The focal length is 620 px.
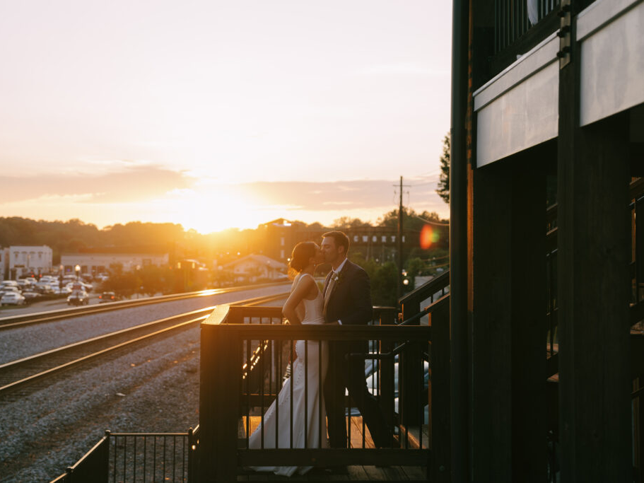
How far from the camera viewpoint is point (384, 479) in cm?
510

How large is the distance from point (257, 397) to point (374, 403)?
206 cm

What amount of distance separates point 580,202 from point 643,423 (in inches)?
214

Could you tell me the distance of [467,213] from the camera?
507cm

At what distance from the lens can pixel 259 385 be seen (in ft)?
23.7

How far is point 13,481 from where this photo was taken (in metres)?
10.6

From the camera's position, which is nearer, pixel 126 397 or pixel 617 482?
pixel 617 482

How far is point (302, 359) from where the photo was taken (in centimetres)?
522

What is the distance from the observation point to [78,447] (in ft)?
40.7

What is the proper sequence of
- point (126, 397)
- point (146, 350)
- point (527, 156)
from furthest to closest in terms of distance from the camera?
point (146, 350) → point (126, 397) → point (527, 156)

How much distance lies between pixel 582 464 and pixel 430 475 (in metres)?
1.82

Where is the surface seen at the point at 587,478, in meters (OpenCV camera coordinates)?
(1.40, 1.25, 3.29)

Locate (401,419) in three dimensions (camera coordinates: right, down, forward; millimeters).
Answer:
(652, 1467, 5141)

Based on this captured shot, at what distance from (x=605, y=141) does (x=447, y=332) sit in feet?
7.15

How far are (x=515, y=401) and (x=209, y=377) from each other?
2.45 metres

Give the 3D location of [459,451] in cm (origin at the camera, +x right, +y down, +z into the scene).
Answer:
(106, 161, 480)

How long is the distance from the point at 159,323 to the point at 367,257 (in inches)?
2028

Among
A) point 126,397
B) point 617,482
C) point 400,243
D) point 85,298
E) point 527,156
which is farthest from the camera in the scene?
point 85,298

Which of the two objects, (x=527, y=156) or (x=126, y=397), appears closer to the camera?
(x=527, y=156)

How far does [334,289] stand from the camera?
18.1 feet

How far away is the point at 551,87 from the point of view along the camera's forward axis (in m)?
3.85

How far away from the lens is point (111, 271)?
7319cm
